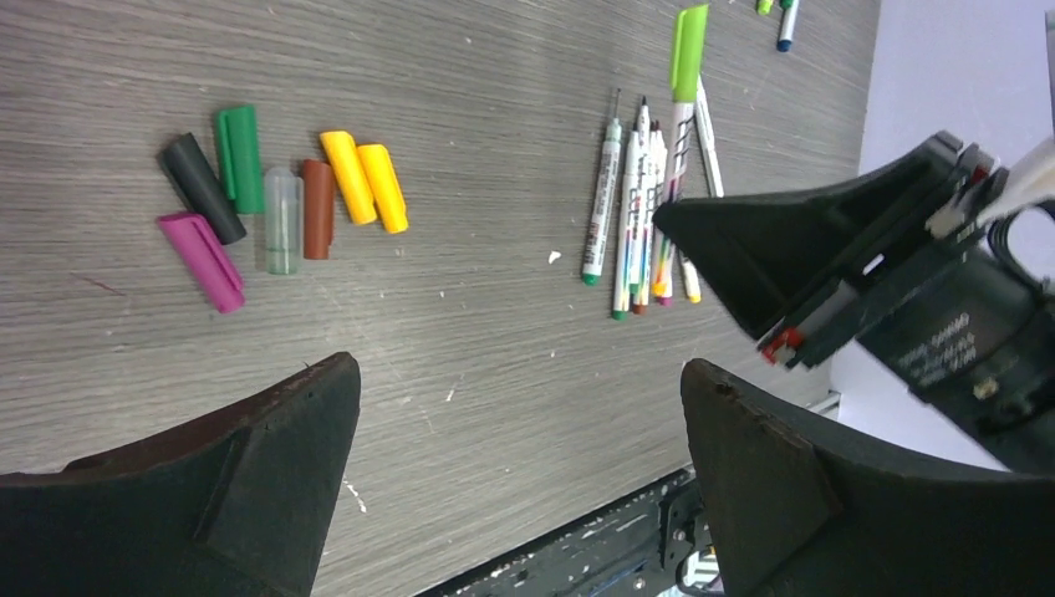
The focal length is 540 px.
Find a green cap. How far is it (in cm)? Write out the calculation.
Position in the image: (235, 121)
Opposite edges: (233, 108), (245, 213)
Apparent size = √((245 - 233)² + (213 - 108)²) = 106 px
Physical size ≈ 3.9 cm
Distance from the camera = focal length × physical size / apparent size = 540 × 3.9 / 106 = 19.9 cm
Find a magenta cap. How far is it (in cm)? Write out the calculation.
Position in the image: (184, 226)
Opposite edges: (176, 214), (239, 307)
Apparent size = √((239 - 176)² + (307 - 214)²) = 112 px
Physical size ≈ 4.1 cm
Distance from the camera = focal length × physical size / apparent size = 540 × 4.1 / 112 = 19.8 cm
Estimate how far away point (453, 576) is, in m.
0.321
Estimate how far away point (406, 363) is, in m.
0.277
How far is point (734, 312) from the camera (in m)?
0.251
